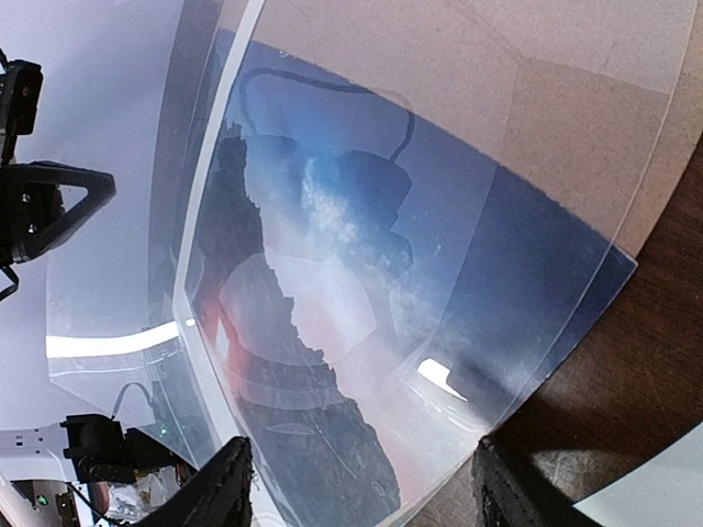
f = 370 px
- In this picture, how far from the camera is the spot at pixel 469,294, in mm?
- 94 millimetres
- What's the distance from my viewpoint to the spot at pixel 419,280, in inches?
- 4 inches
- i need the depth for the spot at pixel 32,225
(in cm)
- 18 centimetres
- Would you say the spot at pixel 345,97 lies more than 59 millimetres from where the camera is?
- yes
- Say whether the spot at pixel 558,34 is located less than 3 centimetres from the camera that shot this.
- no
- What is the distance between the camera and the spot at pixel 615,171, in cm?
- 6 centimetres
